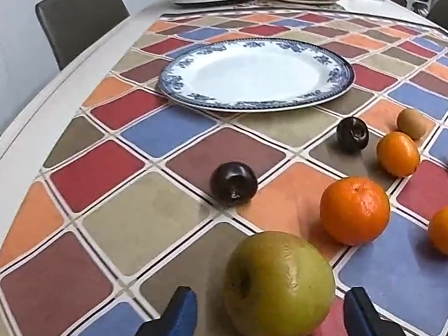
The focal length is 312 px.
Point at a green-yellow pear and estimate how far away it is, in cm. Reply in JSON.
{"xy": [279, 288], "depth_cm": 11.1}
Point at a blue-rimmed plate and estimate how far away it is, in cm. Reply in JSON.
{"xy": [172, 75], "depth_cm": 30.7}
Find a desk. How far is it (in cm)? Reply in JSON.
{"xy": [21, 153], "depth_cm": 23.9}
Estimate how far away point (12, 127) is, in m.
0.278
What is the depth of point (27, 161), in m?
0.229
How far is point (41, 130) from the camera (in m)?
0.266
